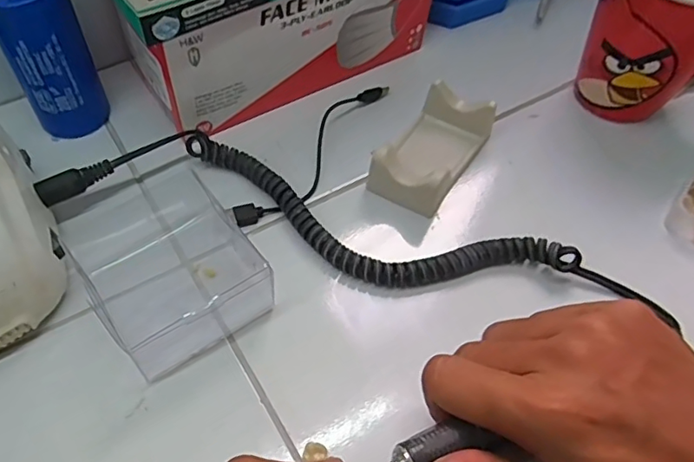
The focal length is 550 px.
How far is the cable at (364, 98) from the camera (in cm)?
36.2
